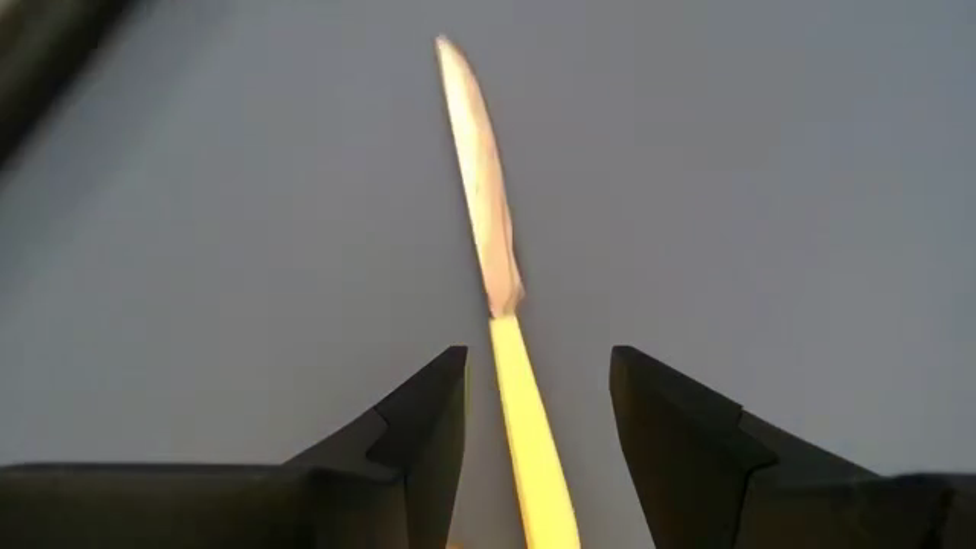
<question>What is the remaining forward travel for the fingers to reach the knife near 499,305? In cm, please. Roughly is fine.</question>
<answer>8</answer>
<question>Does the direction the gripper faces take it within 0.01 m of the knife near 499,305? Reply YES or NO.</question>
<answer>NO</answer>
